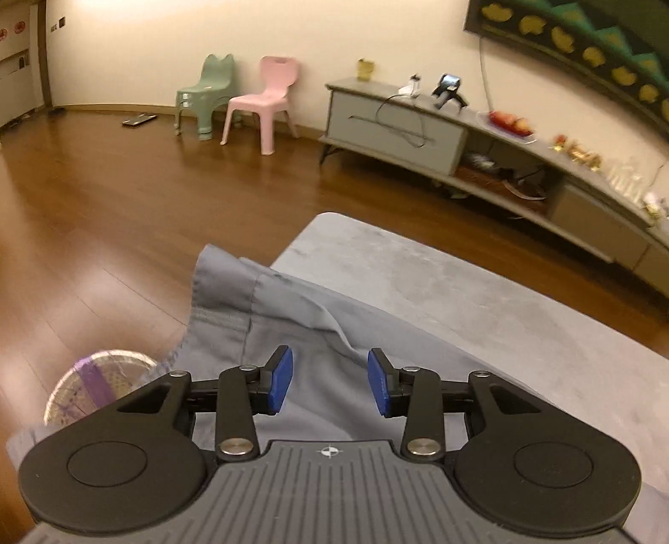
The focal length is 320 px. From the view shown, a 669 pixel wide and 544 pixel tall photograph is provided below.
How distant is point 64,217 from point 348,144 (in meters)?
1.481

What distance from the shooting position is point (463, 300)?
1.164 feet

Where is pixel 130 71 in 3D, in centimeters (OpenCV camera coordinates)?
(-189.6, -191.6, 210.1)

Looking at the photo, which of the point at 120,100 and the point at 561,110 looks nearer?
the point at 561,110

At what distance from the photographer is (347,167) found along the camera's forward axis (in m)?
1.694

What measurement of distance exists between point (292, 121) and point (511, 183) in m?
1.364

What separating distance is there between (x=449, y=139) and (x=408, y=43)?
2.120 feet

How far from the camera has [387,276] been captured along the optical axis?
36.8cm

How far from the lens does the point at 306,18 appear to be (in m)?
1.454

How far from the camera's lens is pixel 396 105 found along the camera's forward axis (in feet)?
4.166

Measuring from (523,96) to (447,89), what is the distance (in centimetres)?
46.0

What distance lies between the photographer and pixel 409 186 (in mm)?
1622

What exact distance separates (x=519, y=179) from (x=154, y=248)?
1.695m

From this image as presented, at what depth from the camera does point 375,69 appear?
4.991 ft

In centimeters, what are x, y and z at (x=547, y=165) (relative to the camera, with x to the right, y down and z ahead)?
(110.1, -55.9, 131.7)

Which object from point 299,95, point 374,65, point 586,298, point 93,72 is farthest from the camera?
point 93,72

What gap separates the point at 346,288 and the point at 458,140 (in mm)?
1201

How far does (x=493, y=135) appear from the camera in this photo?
45.89 inches

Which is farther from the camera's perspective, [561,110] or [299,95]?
[299,95]

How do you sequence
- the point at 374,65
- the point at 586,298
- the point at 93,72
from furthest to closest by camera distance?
the point at 93,72 > the point at 374,65 > the point at 586,298

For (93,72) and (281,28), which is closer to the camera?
(281,28)

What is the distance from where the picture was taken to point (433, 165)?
1.369 m

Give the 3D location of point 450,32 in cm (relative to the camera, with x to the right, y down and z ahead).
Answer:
(59.8, -122.6, 121.4)
